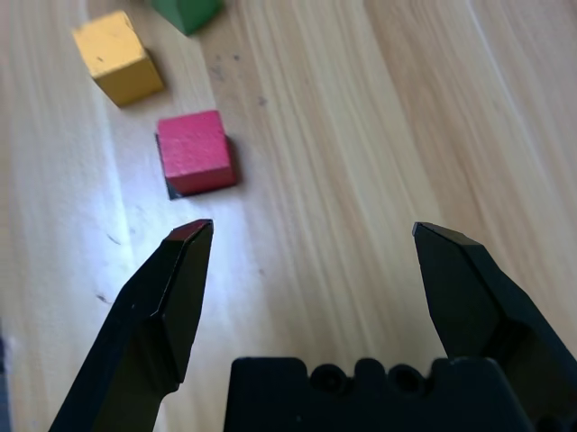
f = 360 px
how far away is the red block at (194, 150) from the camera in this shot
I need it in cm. The depth is 21.9 cm.
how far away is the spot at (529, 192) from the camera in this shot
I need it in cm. The depth is 26.2 cm.
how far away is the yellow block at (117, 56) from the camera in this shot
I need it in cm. The depth is 23.2 cm.
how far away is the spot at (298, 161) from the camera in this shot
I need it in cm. The depth is 26.1 cm.
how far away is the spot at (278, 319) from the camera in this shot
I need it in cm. The depth is 23.6 cm.
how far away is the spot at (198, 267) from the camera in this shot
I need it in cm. The depth is 11.0 cm.
